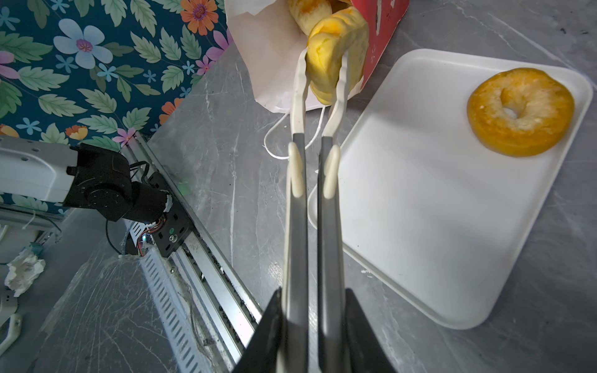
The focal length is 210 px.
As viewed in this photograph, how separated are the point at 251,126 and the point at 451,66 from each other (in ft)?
1.159

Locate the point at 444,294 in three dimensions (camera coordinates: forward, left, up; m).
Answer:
(0.214, -0.135, -0.109)

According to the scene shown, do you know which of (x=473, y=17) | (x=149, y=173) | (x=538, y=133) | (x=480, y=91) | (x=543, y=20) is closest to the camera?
(x=538, y=133)

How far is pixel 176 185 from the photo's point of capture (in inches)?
17.51

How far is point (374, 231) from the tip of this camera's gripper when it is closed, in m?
0.185

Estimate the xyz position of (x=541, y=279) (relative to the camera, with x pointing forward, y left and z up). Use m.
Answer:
(0.194, -0.212, -0.087)

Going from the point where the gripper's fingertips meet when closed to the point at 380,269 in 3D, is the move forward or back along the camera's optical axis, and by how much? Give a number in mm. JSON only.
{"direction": "forward", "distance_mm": 149}

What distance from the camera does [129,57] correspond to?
0.524 meters

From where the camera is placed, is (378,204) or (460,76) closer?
(378,204)

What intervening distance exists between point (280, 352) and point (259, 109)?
1.415ft

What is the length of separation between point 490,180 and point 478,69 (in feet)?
0.521

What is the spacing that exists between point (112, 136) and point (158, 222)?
35.8 centimetres

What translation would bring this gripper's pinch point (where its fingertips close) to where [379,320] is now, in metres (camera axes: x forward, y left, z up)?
(0.133, -0.074, -0.093)

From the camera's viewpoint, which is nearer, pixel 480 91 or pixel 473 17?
pixel 480 91

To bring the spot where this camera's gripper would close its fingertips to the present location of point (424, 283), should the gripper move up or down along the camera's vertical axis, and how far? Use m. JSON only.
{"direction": "down", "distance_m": 0.052}

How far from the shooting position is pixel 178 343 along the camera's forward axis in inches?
11.72

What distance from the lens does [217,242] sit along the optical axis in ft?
1.143

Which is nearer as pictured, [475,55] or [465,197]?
[465,197]

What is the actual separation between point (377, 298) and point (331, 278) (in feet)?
0.656

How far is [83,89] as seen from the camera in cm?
49.4

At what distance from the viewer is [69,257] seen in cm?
46.4

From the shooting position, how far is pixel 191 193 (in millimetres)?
418

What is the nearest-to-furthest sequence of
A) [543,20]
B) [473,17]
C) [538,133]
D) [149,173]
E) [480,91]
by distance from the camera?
[538,133] < [480,91] < [543,20] < [473,17] < [149,173]

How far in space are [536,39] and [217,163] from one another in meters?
0.534

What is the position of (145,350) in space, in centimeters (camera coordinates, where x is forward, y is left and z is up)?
(31.1, 24.9, -23.7)

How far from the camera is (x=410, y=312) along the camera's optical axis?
221 mm

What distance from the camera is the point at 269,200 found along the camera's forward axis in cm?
34.1
